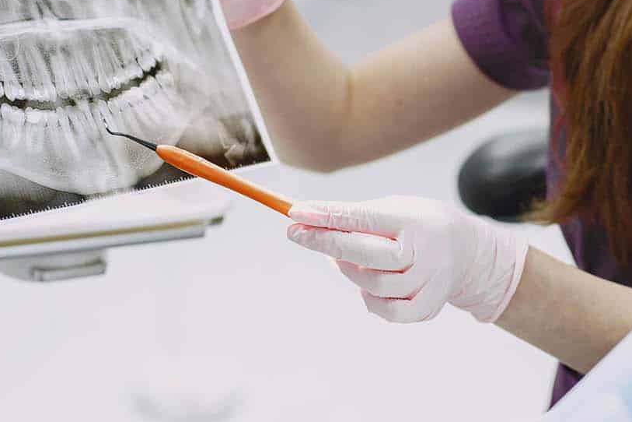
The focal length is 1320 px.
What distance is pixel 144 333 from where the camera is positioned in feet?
7.84

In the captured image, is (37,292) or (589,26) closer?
(589,26)

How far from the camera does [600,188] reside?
1223 mm

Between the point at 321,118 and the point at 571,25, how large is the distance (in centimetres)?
30

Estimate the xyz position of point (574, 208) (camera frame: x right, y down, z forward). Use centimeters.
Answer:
(25, 0, 126)

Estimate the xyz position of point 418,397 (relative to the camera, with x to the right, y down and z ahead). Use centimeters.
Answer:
(17, 31, 225)

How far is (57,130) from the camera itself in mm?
1029

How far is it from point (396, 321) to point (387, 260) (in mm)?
73

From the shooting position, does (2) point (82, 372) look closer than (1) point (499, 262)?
No

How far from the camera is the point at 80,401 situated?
7.28ft

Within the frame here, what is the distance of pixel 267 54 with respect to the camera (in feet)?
4.46

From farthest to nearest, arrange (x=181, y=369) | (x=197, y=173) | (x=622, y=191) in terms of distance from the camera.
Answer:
(x=181, y=369), (x=622, y=191), (x=197, y=173)

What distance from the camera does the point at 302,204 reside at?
3.33 ft

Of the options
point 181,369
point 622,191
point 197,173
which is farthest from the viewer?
point 181,369

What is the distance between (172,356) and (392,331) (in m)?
0.42

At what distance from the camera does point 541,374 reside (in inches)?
90.9

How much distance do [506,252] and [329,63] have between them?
0.36m

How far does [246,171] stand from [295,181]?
67.8 inches

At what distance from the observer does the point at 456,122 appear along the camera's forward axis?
1.46 meters

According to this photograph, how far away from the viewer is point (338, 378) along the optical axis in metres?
2.29

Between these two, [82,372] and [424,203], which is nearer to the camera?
[424,203]

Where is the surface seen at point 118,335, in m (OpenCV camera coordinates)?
(-0.35, 0.22, 2.39)

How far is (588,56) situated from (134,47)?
44 cm
